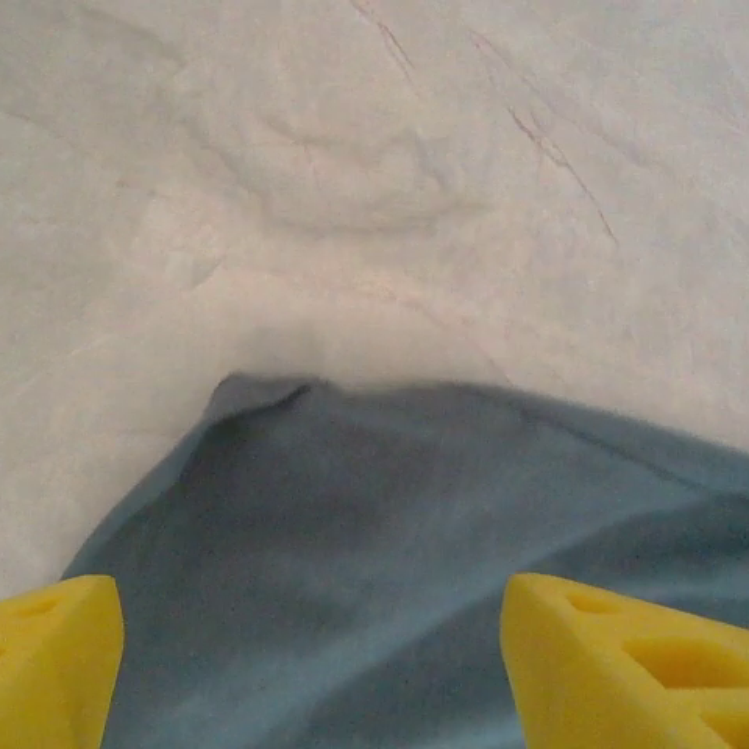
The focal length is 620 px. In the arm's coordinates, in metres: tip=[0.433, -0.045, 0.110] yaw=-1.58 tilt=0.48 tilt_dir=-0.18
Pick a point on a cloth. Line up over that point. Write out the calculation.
Cloth: at (312, 560)
Where the gripper would land: (283, 504)
Offset right in the image ≈ 0.008 m
Offset up in the image ≈ -0.017 m
Image right, in the arm's axes = (cos(yaw), sin(yaw)) = (cos(-1.58), sin(-1.58)) = (-0.009, -1.000)
Image up, in the arm's axes = (-sin(yaw), cos(yaw)) = (1.000, -0.009)
Move = offset right × image right + offset up × image up = 0.008 × (-0.009, -1.000) + (-0.017) × (1.000, -0.009) = (-0.017, -0.008) m
Target = tip + move = (0.433, -0.045) + (-0.017, -0.008) = (0.416, -0.053) m
Distance to move = √((-0.017)² + (-0.008)²) = 0.019 m
Lined up before moving (within 0.02 m)? 0.019 < 0.02, so yes
